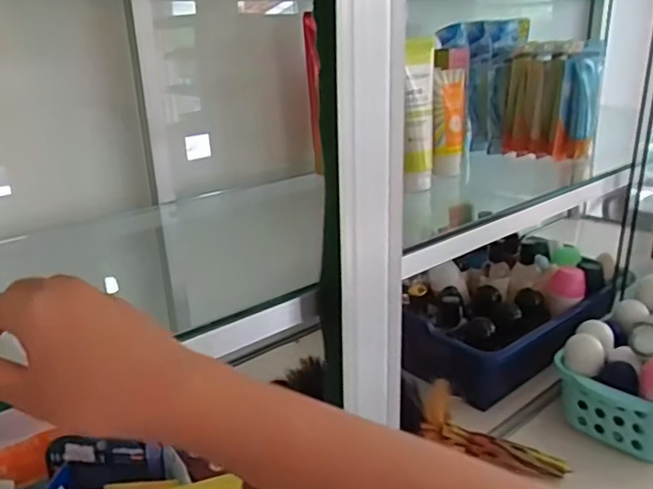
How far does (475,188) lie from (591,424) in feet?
1.174

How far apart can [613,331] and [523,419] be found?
15.0cm

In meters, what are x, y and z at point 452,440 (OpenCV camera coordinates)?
(0.129, 0.200, 0.595)

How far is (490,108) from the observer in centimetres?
78.2

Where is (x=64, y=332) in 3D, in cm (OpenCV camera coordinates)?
(-12.4, 4.2, 27.9)

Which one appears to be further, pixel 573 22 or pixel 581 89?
pixel 573 22

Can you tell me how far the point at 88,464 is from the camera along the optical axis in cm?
44.0

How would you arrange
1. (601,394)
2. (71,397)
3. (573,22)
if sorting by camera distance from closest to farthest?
(71,397) → (601,394) → (573,22)

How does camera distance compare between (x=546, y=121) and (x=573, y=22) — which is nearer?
(x=546, y=121)

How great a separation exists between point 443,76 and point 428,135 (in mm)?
85

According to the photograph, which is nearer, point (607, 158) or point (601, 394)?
point (601, 394)

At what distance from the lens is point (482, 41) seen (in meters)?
0.770

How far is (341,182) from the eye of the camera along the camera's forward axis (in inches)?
14.65

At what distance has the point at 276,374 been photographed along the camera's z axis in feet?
2.250

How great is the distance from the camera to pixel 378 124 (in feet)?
1.256

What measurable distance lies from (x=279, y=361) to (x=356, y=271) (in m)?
0.316

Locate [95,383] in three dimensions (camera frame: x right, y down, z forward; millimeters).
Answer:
(-109, 66, 278)

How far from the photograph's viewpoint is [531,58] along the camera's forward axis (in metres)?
0.733

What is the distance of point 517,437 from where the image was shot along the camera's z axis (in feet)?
2.283

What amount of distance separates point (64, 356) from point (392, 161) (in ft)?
0.765

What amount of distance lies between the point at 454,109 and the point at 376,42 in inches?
13.08

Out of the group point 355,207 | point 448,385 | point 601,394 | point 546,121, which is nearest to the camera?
point 355,207

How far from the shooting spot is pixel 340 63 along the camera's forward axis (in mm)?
349
